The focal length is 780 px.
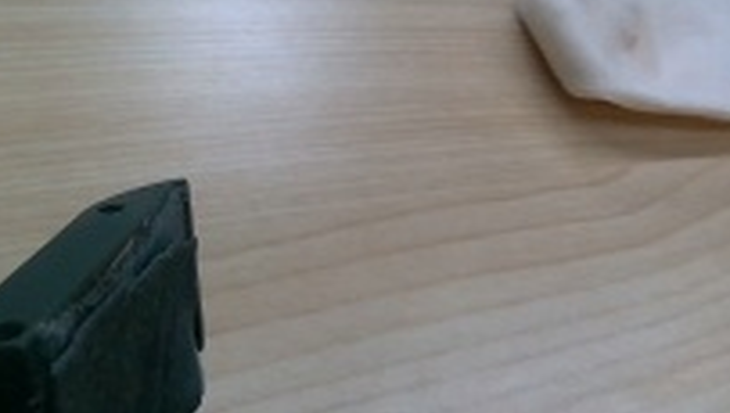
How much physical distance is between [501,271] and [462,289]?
1.0cm

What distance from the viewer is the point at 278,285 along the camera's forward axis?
0.479ft

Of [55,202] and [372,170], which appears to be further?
[372,170]

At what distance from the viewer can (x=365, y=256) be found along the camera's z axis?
0.154 m

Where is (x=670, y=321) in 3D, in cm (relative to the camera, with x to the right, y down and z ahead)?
(6.3, 2.4, 15.7)

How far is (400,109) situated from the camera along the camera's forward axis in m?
0.185

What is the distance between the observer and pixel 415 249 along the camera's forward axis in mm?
157

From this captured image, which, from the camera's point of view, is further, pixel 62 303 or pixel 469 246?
pixel 469 246

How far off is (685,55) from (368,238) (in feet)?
0.393

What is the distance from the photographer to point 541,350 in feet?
0.480

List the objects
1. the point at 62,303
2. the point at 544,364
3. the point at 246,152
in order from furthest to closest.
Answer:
the point at 246,152 > the point at 544,364 > the point at 62,303

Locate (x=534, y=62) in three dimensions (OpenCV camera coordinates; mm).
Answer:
(46, -39, 208)

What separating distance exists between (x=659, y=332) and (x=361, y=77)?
9.0 cm

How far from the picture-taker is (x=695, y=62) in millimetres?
217

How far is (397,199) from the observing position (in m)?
0.166

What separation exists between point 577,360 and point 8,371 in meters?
0.109

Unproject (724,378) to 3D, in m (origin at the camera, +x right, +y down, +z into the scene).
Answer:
(0.072, 0.034, 0.149)

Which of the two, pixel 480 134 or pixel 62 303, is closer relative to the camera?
pixel 62 303

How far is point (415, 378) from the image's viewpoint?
0.452ft

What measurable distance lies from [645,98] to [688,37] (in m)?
0.043

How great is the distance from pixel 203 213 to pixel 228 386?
37 mm

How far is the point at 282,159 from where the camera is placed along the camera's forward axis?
16.7cm

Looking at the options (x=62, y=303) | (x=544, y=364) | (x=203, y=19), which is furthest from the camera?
(x=203, y=19)
